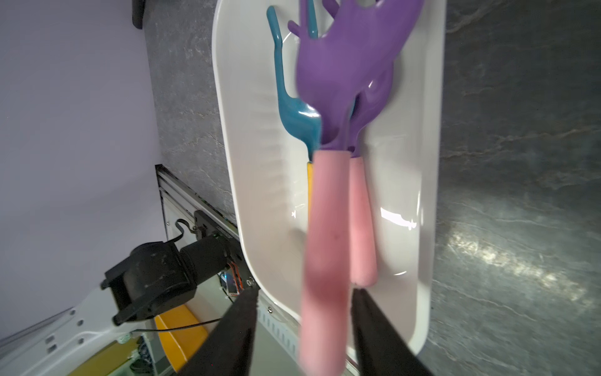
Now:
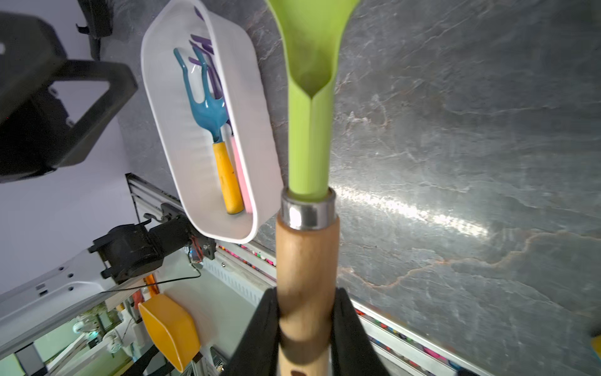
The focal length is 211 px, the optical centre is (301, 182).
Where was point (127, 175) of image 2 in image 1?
[157, 166]
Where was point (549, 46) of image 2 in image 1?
out of view
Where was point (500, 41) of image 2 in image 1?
out of view
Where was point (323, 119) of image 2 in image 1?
moved
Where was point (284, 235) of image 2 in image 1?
moved
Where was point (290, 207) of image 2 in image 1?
moved
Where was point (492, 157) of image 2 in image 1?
out of view
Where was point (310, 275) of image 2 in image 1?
moved
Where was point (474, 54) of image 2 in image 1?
out of view
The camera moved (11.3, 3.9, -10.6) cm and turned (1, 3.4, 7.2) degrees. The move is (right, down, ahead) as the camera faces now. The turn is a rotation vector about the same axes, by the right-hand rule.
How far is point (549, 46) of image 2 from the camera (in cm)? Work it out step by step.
Same point in image 1: out of view, so can't triangulate
Depth by eye: about 12.6 cm
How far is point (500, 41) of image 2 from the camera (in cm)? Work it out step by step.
Same point in image 1: out of view, so can't triangulate
Depth by eye: about 13.6 cm
